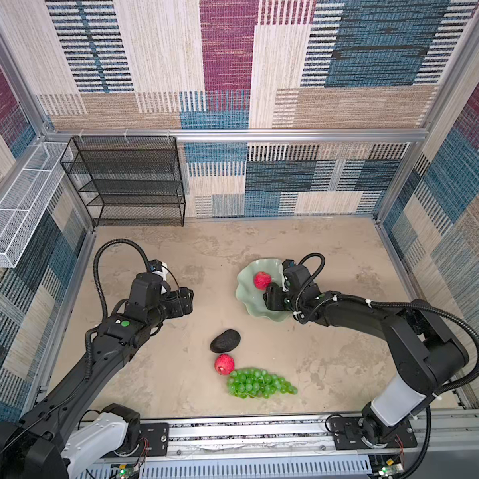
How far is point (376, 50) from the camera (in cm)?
80.2
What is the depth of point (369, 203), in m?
1.233
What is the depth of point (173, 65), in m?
0.815
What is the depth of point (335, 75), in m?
0.846
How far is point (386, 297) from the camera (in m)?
1.007
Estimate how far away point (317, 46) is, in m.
0.787
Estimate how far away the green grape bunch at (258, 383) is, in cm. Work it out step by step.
Opposite edges: (226, 383), (289, 383)
True span: about 17.1 cm
Span in pixels = 289 - 226 = 63 px
Focal length: about 300 px
Distance from the camera = focal length * true span / span in pixels = 300 * 17.1 / 63 = 81.4 cm
